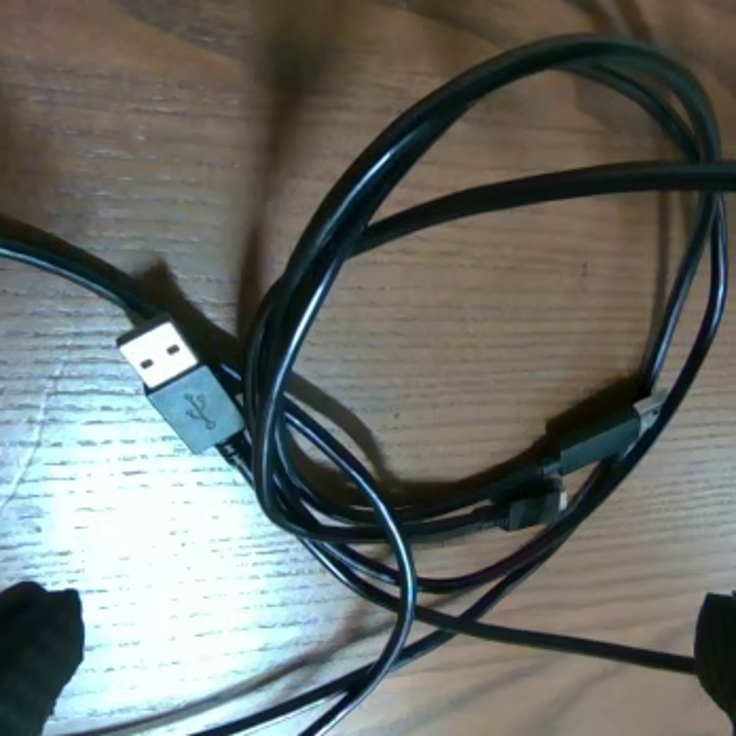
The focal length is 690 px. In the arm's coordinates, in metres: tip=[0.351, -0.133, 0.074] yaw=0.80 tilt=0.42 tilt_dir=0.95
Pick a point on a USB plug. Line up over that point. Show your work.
USB plug: at (185, 392)
Spot straight below the gripper: (272, 435)
Error right in the image ≈ -0.015 m
Error up in the image ≈ 0.009 m
Image right, in the arm's axes = (cos(yaw), sin(yaw)) = (cos(0.80), sin(0.80)) = (0.697, 0.717)
Image up, in the arm's axes = (-sin(yaw), cos(yaw)) = (-0.717, 0.697)
Move = error right · image right + error up · image up = -0.015 · (0.697, 0.717) + 0.009 · (-0.717, 0.697) = (-0.017, -0.004) m
Target = tip + move = (0.351, -0.133) + (-0.017, -0.004) = (0.334, -0.137) m
Distance to move = √((-0.017)² + (-0.004)²) = 0.017 m
Lined up already (within 0.02 m)? 0.017 < 0.02, so yes
